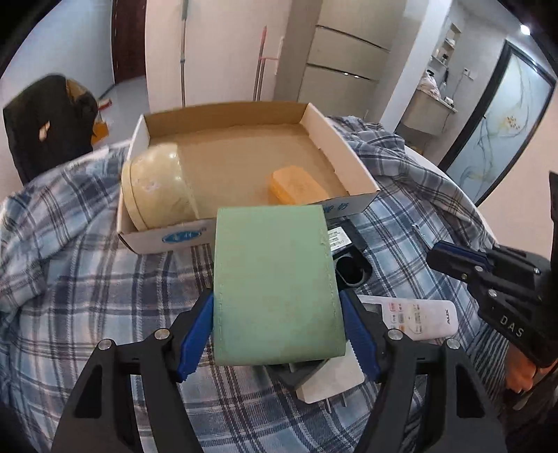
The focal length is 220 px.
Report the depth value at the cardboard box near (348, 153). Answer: 233 millimetres
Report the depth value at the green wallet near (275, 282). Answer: 115 millimetres
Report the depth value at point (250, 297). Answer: 110 millimetres
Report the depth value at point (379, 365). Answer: 61 millimetres
